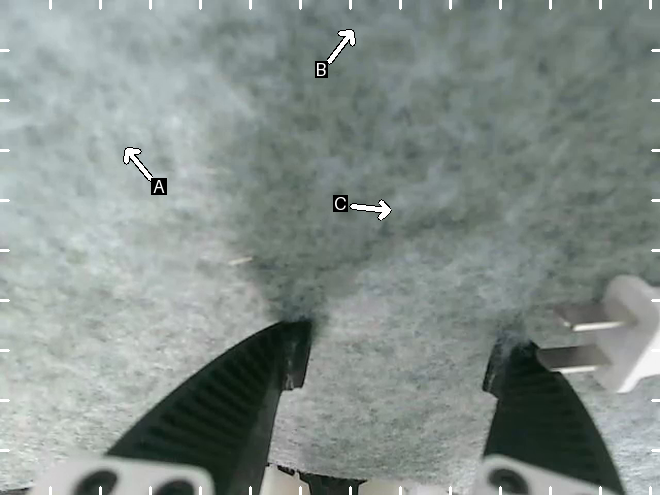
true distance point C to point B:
34 mm
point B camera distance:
63 mm
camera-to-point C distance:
88 mm
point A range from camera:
79 mm
